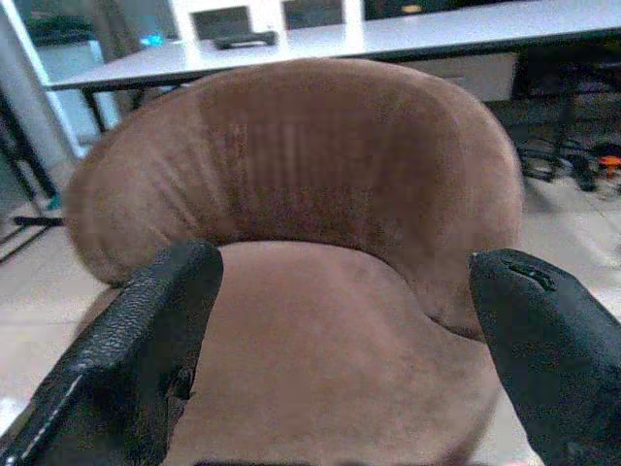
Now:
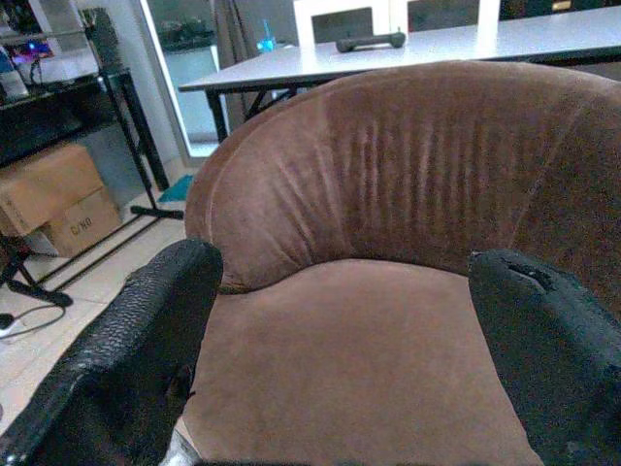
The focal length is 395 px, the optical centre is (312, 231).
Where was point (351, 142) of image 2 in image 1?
[225, 134]
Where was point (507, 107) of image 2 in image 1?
[351, 98]
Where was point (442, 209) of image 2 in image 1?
[309, 189]
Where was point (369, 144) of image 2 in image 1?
[241, 135]
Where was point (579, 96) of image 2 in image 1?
[400, 88]
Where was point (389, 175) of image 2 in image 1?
[261, 162]
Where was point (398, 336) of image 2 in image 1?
[273, 301]
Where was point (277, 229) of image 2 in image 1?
[161, 221]
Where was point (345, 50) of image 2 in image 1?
[224, 48]
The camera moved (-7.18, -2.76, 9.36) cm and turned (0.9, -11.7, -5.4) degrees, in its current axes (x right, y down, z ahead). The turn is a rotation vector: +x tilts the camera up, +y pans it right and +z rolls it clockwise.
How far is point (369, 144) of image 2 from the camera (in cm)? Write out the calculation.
In image 1: (241, 135)
Lens distortion: small
Without the rotation = (241, 135) rotated by (-0.9, 11.7, 5.4) degrees = (331, 140)
Parallax in x = 331 - 369 = -38 px
Pixels from centre = 331 - 312 = 19 px
Depth = (focal length * move right - pixels from centre * move ahead) / parallax = (395 * (-7.18) - 19 * 9.36) / (-38) = (-2836.1 - 177.84) / (-38) = -3013.94 / (-38) = 79.3 cm
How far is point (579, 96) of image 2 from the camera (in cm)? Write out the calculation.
In image 1: (400, 88)
Lens distortion: small
Without the rotation = (400, 88) rotated by (-0.9, 11.7, 5.4) degrees = (503, 98)
Parallax in x = 503 - 579 = -76 px
Pixels from centre = 503 - 312 = 191 px
Depth = (focal length * move right - pixels from centre * move ahead) / parallax = (395 * (-7.18) - 191 * 9.36) / (-76) = (-2836.1 - 1787.76) / (-76) = -4623.86 / (-76) = 60.8 cm
